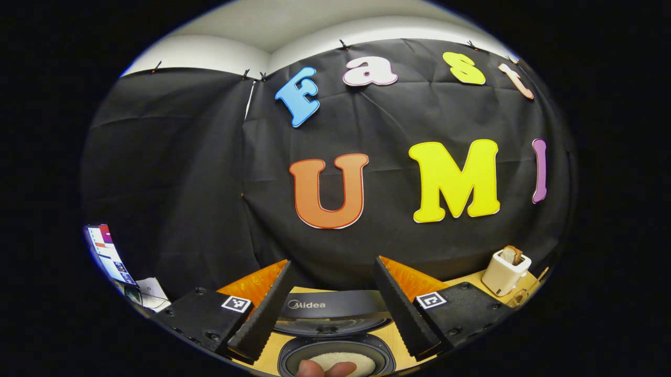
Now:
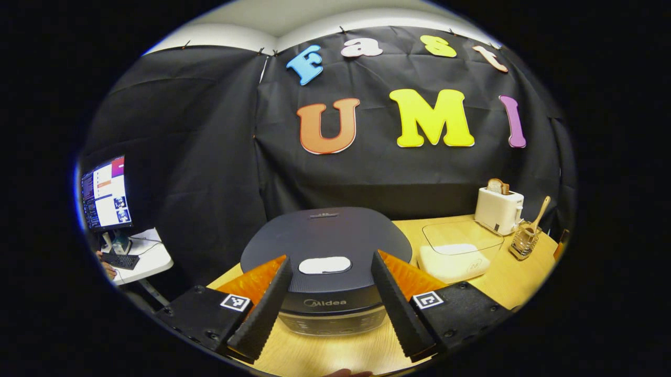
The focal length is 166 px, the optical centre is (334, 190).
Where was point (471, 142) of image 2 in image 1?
[496, 209]
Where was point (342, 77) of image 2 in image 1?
[345, 119]
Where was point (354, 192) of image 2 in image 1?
[360, 269]
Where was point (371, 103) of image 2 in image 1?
[383, 162]
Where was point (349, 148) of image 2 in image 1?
[355, 224]
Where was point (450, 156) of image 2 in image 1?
[470, 227]
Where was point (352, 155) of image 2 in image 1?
[358, 233]
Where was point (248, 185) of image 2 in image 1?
[241, 250]
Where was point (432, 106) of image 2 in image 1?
[460, 166]
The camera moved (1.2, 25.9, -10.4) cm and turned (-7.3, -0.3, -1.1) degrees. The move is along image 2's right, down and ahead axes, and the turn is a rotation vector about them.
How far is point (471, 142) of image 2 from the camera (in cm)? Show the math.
Same point in image 1: (496, 209)
Lens distortion: too large to triangulate
Depth by eye ≈ 47.2 cm
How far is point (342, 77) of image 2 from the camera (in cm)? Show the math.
Same point in image 1: (345, 119)
Lens distortion: too large to triangulate
Depth by eye ≈ 64.1 cm
